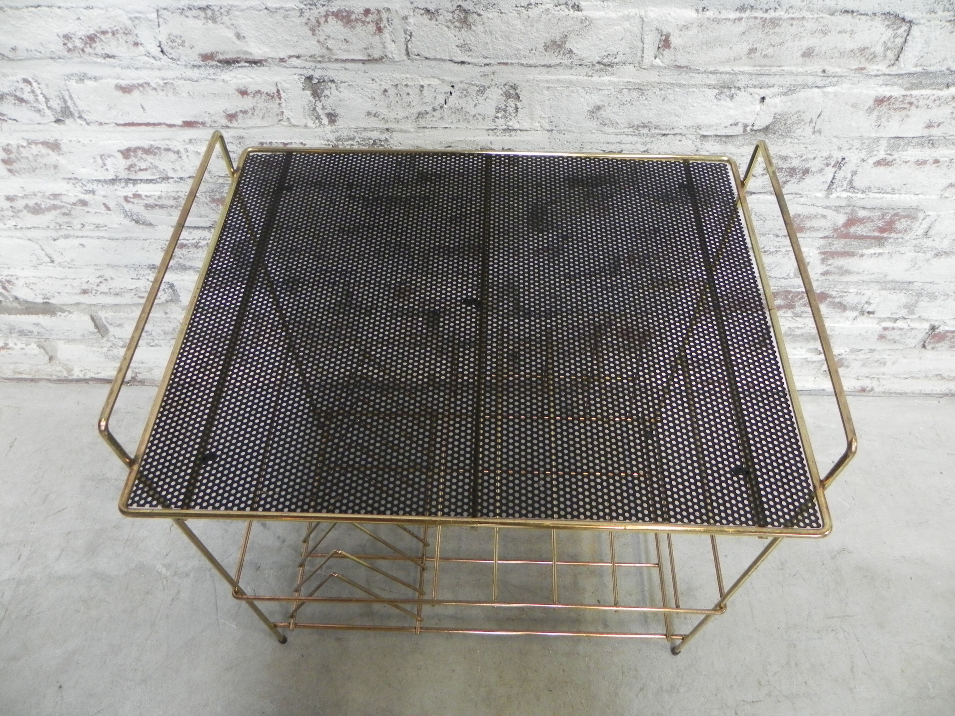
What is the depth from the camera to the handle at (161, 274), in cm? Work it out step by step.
Edges: (223, 134), (113, 449)
True span parallel to the image plane ≈ 26.7 cm
Span in the image = √((223 - 113)² + (449 - 134)²) = 334 px
Focal length ≈ 720 px
Depth = focal length · true span / span in the image = 720 · 26.7 / 334 = 57.6 cm
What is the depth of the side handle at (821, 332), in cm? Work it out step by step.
Edges: (753, 148), (841, 471)
True span parallel to the image plane ≈ 26.5 cm
Span in the image = √((841 - 753)² + (471 - 148)²) = 335 px
Depth = focal length · true span / span in the image = 720 · 26.5 / 335 = 57.0 cm
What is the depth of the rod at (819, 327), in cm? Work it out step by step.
Edges: (754, 151), (842, 472)
True span parallel to the image plane ≈ 26.4 cm
Span in the image = √((842 - 754)² + (472 - 151)²) = 333 px
Depth = focal length · true span / span in the image = 720 · 26.4 / 333 = 57.1 cm
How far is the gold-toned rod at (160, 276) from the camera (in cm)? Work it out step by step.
Edges: (222, 134), (111, 450)
True span parallel to the image plane ≈ 27.0 cm
Span in the image = √((222 - 111)² + (450 - 134)²) = 335 px
Depth = focal length · true span / span in the image = 720 · 27.0 / 335 = 58.0 cm
